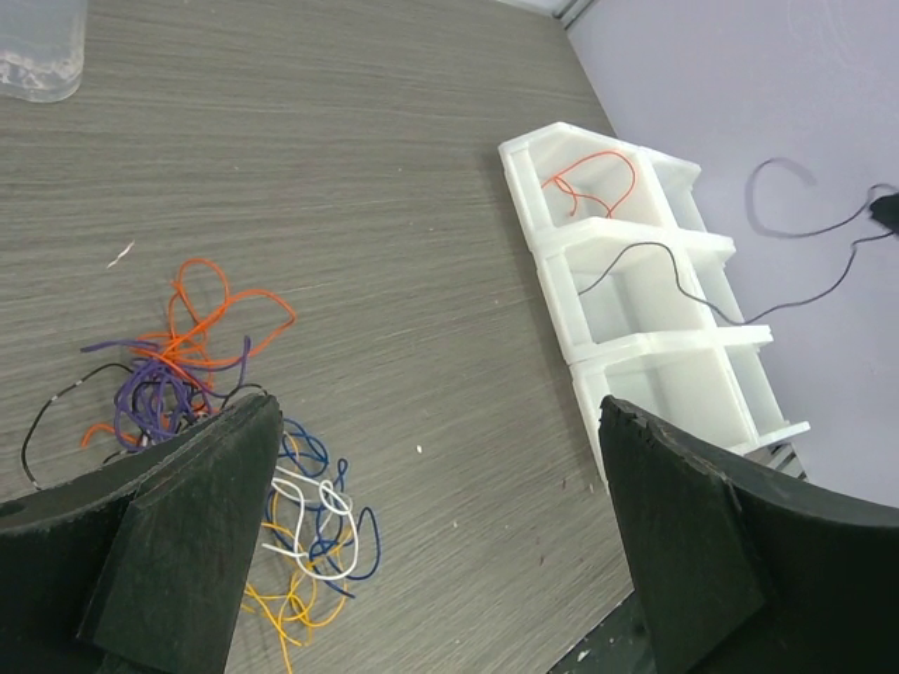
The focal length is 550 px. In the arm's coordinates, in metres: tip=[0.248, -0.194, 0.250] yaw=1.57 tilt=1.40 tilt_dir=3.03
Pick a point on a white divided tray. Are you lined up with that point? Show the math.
White divided tray: pixel (638, 343)
Where the gripper would land, going straight down: (220, 528)
Error right in the image: about 0.309 m
Error up in the image: about 0.175 m
Image right, in the arm's axes = (cos(yaw), sin(yaw)) = (cos(1.57), sin(1.57)) = (0.001, 1.000)
Image up, in the arm's axes = (-sin(yaw), cos(yaw)) = (-1.000, 0.001)
Move = error right * image right + error up * image up = 0.309 * (0.001, 1.000) + 0.175 * (-1.000, 0.001) = (-0.175, 0.309) m
Target = tip + move = (0.248, -0.194) + (-0.175, 0.309) = (0.073, 0.115) m
Length of the move = sqrt((-0.175)^2 + 0.309^2) = 0.355 m
Lined up (within 0.02 m)? 0.355 >= 0.02, so no
